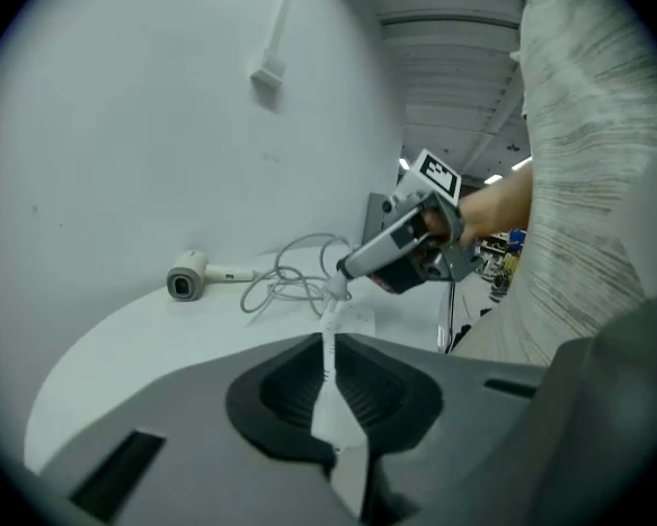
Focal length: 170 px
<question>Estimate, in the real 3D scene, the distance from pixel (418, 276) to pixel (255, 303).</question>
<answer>Straight line: 297 mm.</answer>
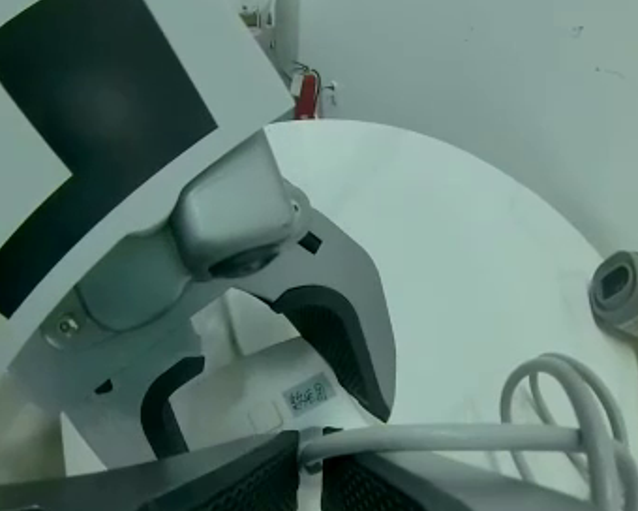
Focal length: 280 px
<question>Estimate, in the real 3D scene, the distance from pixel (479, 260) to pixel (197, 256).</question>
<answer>Straight line: 258 mm.</answer>
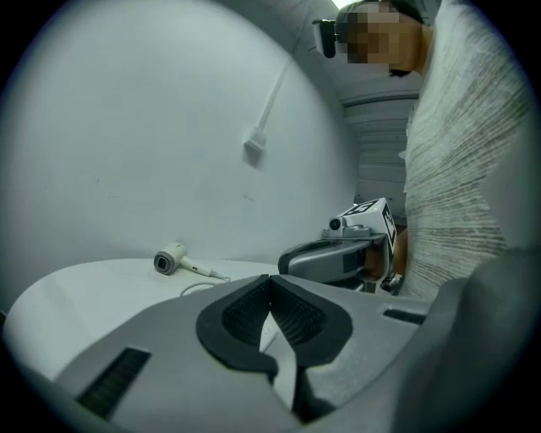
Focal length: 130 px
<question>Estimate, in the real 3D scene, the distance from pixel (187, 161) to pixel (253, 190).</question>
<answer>Straight line: 312 mm.</answer>
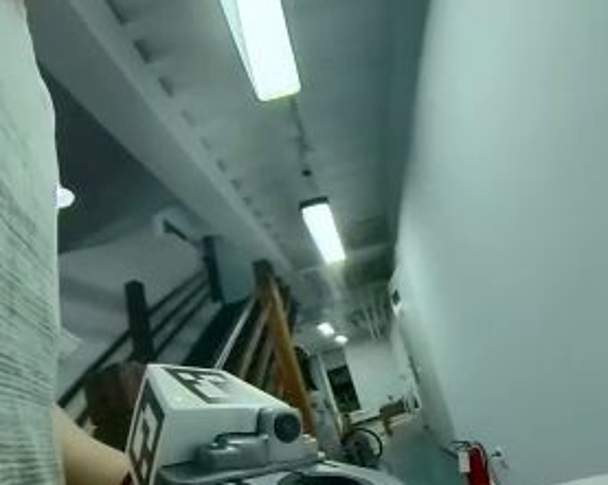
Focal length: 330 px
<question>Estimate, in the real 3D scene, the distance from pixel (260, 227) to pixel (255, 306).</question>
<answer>Straight line: 693 mm.</answer>
